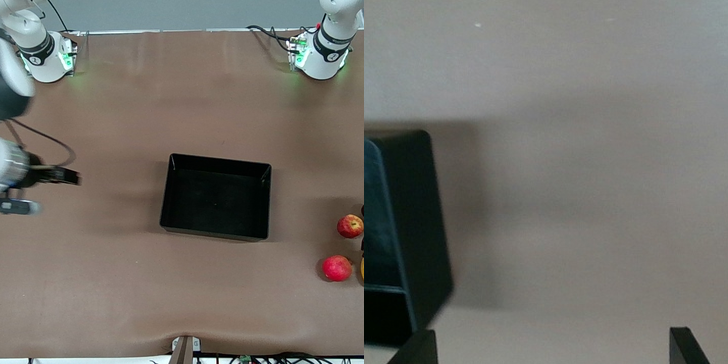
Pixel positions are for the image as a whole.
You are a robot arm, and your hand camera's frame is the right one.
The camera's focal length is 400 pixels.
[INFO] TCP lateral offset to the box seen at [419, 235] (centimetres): left: 16.1
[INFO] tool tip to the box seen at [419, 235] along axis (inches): 10.4
